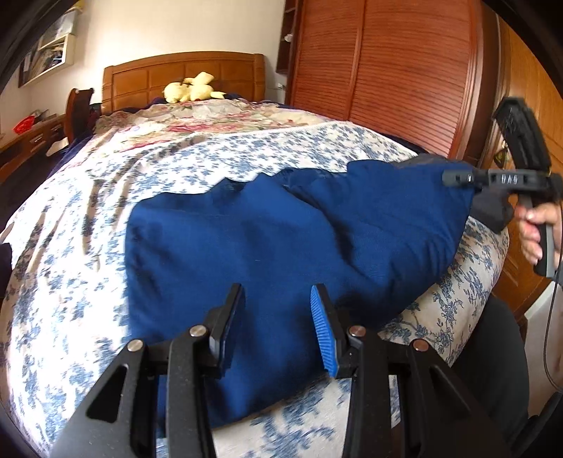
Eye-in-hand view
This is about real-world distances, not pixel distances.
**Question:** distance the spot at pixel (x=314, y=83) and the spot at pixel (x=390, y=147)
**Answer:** approx 961mm

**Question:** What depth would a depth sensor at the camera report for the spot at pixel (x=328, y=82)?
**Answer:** About 1154mm from the camera.

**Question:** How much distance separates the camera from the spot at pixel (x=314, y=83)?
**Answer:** Roughly 1269mm from the viewpoint.

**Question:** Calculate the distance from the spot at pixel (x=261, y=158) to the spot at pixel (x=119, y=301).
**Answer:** Looks like 478mm.

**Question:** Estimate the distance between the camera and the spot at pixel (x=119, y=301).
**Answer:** About 176mm.

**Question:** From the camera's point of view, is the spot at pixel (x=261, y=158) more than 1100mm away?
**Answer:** no

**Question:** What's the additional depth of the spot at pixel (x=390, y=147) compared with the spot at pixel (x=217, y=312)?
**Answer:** 608mm behind.

